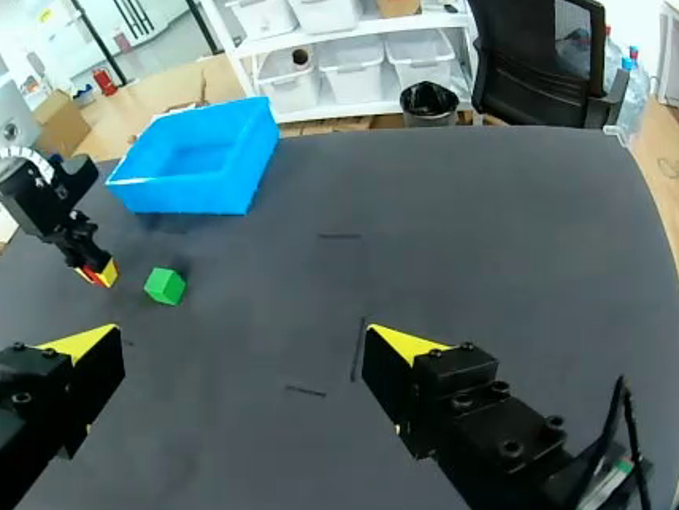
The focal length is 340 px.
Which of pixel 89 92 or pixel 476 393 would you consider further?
pixel 89 92

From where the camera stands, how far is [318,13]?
106.1cm

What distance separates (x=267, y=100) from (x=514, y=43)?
2.602 ft

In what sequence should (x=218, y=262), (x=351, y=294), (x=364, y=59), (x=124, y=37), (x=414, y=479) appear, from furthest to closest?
(x=124, y=37), (x=364, y=59), (x=218, y=262), (x=351, y=294), (x=414, y=479)

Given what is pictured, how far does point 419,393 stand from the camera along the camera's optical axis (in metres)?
0.08

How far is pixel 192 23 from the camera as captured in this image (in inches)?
104.15

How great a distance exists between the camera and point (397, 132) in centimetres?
42.9

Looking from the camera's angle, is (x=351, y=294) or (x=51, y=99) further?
(x=51, y=99)

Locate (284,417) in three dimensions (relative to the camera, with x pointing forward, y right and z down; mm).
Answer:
(254, -38, 135)

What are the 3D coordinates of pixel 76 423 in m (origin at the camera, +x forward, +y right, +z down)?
(0.061, -0.065, 0.049)

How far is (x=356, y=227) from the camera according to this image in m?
0.35

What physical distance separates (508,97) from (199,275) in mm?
1031

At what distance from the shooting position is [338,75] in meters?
1.35

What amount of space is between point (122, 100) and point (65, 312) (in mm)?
3533

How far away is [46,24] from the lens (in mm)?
2284

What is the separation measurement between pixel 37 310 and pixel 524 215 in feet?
2.22

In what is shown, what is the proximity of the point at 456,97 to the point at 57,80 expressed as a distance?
16.131 feet

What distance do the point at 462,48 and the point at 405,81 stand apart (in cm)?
37.2

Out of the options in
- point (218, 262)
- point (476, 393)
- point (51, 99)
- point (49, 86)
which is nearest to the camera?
point (476, 393)

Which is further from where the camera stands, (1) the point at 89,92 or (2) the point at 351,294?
(1) the point at 89,92

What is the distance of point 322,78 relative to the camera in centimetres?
150.2

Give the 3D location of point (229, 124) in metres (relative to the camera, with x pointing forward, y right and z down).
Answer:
(0.468, -0.165, -0.200)

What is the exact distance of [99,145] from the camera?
2.25 metres
